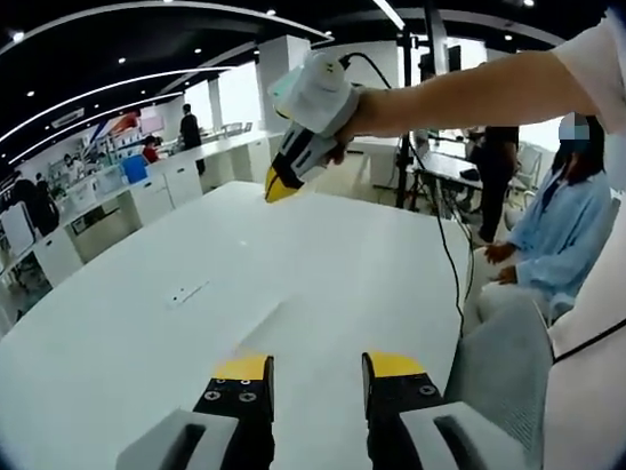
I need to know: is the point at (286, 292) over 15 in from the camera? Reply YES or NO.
YES
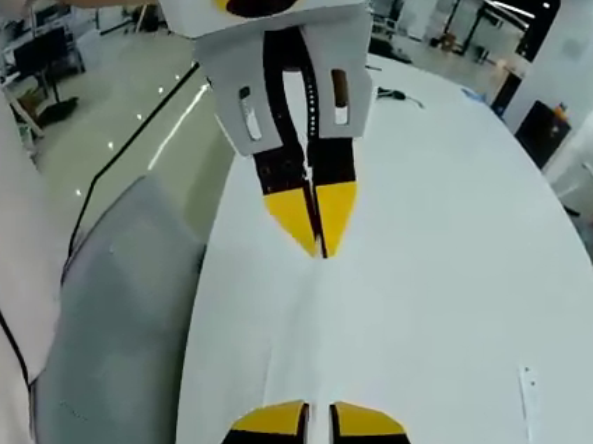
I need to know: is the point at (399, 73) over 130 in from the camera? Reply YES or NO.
NO
